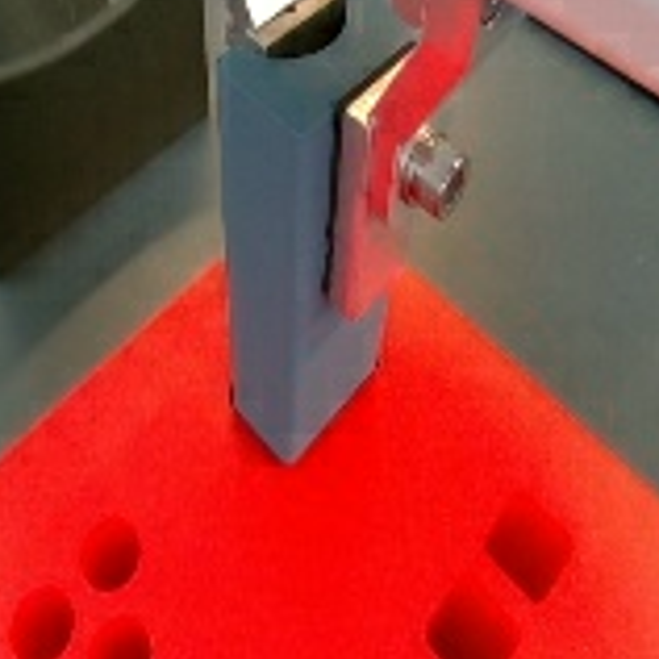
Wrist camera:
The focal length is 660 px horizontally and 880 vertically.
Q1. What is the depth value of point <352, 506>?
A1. 16.9cm.

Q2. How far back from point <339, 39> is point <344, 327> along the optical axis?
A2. 3.3cm.

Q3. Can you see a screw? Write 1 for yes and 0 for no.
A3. 1

